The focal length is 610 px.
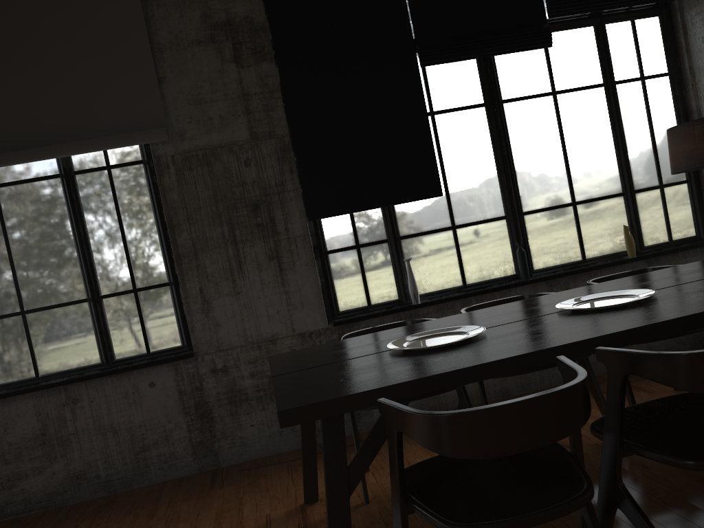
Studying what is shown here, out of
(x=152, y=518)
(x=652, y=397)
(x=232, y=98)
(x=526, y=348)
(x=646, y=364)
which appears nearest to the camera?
(x=646, y=364)

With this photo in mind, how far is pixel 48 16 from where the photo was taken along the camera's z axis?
15.7 feet

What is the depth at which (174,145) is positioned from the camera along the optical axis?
5.01 metres

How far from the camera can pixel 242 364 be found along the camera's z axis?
16.8 ft

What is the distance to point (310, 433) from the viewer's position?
3.91m

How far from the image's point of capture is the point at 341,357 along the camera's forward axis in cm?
332

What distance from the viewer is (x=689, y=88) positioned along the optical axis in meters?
5.77

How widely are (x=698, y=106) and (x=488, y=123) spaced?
205 centimetres

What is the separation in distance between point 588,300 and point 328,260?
2.39 meters

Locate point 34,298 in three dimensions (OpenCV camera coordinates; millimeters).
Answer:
(-2584, 122, 4951)

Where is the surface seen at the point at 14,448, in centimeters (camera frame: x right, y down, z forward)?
(-269, 131, 485)

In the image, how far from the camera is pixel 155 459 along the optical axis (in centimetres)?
503

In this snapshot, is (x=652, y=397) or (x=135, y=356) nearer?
(x=652, y=397)

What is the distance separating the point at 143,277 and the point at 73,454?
1.53 metres

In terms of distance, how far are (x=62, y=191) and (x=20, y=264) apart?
68cm

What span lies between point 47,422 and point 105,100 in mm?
2627

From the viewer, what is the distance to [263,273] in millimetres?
5137

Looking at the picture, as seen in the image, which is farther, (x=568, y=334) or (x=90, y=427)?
(x=90, y=427)

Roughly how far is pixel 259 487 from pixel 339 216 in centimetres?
233

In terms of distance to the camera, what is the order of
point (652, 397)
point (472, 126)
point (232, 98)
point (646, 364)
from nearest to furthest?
point (646, 364)
point (652, 397)
point (232, 98)
point (472, 126)

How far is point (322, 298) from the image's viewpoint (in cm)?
533

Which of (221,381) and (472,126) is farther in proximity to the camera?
(472,126)

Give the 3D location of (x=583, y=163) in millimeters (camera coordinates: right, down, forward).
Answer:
(2158, -1123, 5685)
